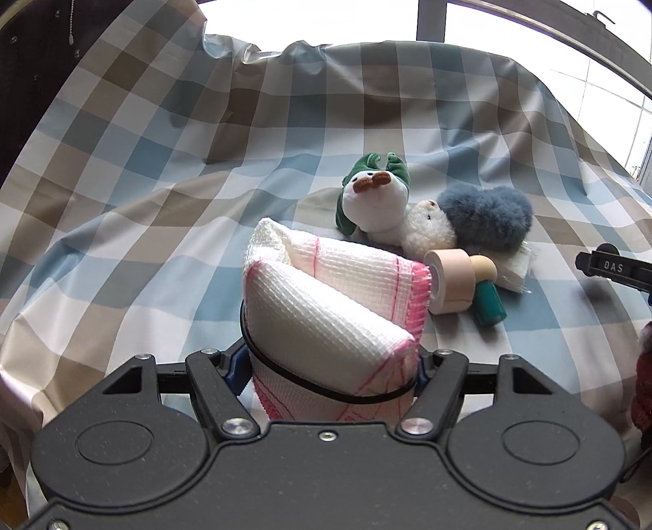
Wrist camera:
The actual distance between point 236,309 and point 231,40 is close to 49.1 cm.
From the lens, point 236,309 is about 22.5 cm away.
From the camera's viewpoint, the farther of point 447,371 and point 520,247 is point 520,247.
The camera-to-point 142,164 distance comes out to 38.7 cm.
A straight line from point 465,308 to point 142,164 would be 46.5 cm long.
